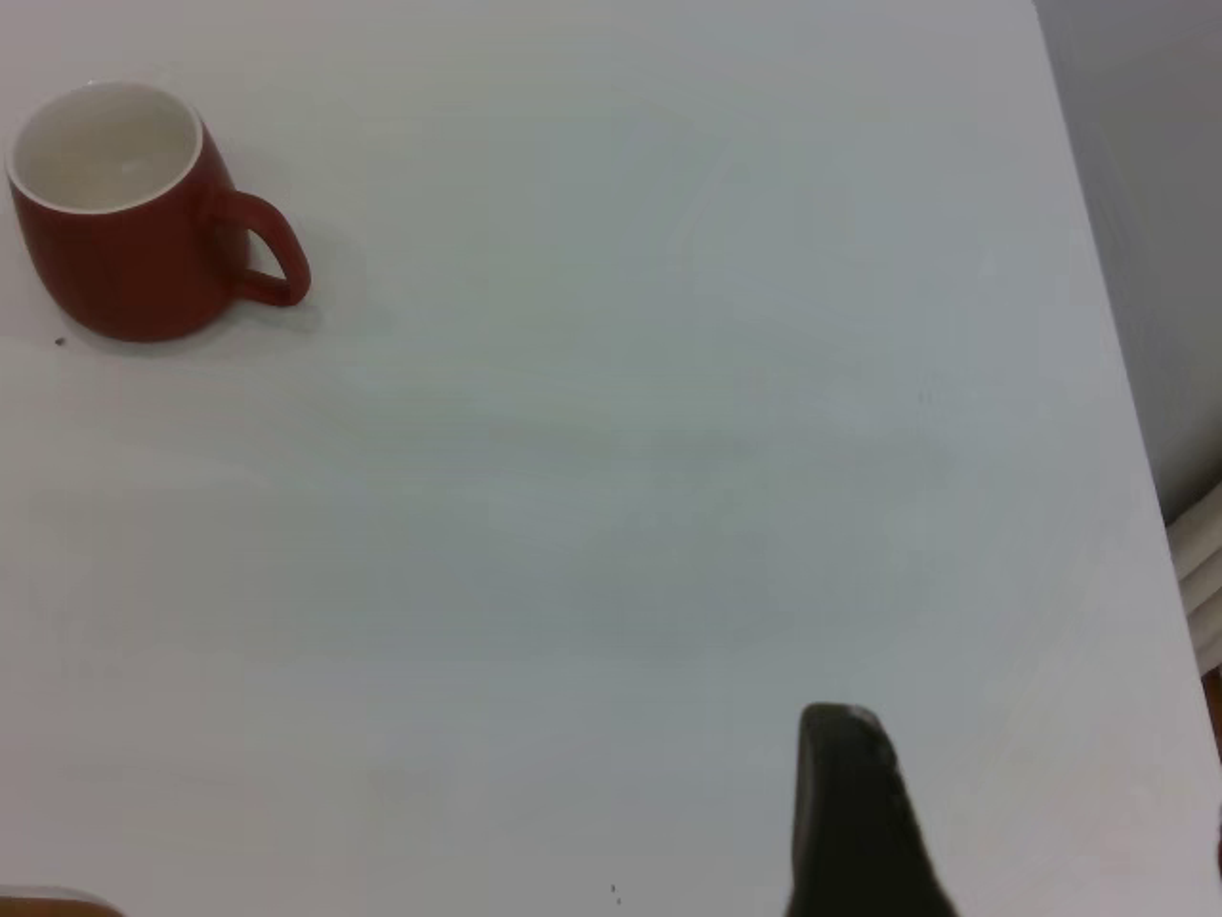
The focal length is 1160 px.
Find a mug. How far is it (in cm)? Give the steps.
Pixel: (125, 209)
Edges: (116, 82), (189, 334)
Size in the image = sqrt((189 - 116)^2 + (334 - 82)^2) = 262 px
Actual size: about 11.1 cm
Depth = focal length * actual size / size in the image = 1160 * 11.1 / 262 = 49.1 cm
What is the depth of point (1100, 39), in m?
0.746
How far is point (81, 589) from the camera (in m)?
0.485
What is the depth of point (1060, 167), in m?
0.646
